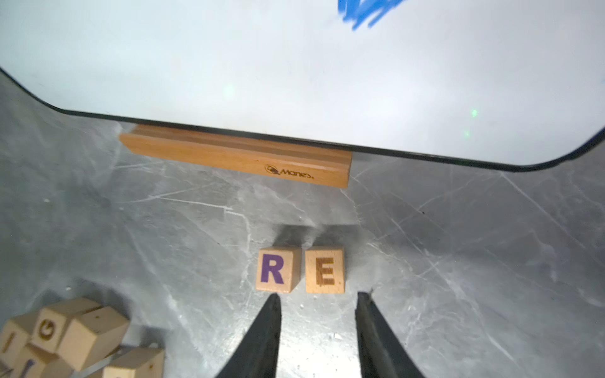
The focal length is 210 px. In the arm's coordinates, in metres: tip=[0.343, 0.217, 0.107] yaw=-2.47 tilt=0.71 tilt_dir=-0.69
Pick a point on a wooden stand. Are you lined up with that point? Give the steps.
Wooden stand: pixel (318, 166)
Going straight down, the gripper lands at: (328, 278)
Offset right in the image: about -0.002 m
Offset up in the image: about 0.071 m
Image right, in the arm's axes = (cos(yaw), sin(yaw)) = (cos(-2.47), sin(-2.47)) = (-0.783, -0.622)
Image up, in the arm's axes = (-sin(yaw), cos(yaw)) = (0.622, -0.783)
Move = offset right * image right + offset up * image up = -0.002 * (-0.783, -0.622) + 0.071 * (0.622, -0.783) = (0.046, -0.054) m
Goal = tip + move = (0.343, 0.217) + (0.046, -0.054) = (0.389, 0.163) m
Distance to move = sqrt(0.046^2 + (-0.054)^2) = 0.071 m
Lined up (within 0.02 m)? 0.071 >= 0.02, so no
